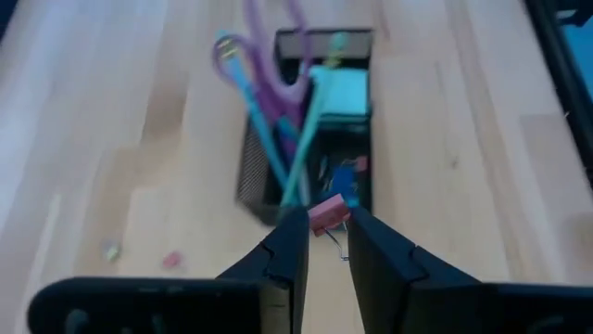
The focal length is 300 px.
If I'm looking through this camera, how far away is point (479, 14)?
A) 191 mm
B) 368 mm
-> B
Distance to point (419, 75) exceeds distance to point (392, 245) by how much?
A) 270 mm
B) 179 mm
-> A
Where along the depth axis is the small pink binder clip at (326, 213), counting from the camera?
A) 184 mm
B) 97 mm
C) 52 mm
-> B
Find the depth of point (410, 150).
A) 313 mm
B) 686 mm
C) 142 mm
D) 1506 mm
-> A
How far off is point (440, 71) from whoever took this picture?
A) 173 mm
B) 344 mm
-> B
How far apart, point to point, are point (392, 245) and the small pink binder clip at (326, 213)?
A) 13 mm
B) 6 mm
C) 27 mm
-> C
